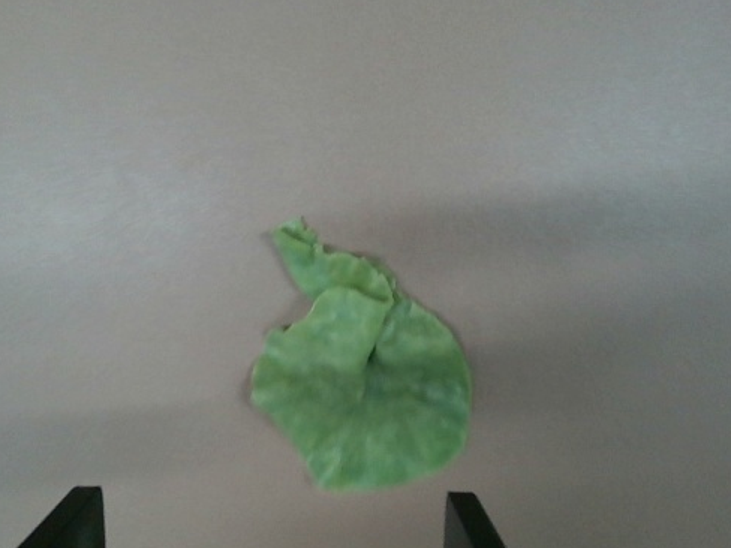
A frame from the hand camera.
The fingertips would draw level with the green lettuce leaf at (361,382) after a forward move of 13.3 cm.
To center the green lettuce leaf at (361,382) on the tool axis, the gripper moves 3.6 cm right and 0.8 cm up.
